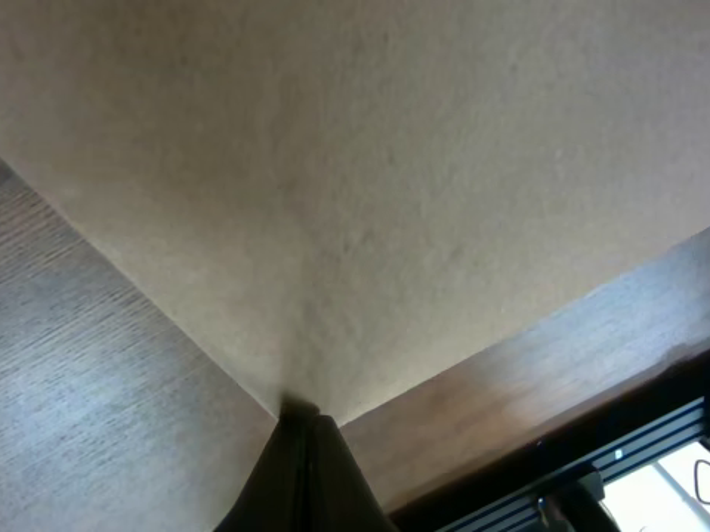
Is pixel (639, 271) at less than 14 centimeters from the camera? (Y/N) N
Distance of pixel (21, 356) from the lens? Looks like 18 centimeters.
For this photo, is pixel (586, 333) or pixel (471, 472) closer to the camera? The closer one is pixel (586, 333).
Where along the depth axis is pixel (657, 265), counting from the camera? 27 centimeters, roughly.
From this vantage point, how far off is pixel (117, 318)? Close to 18 centimeters.
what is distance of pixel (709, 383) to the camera 33 centimeters, roughly.
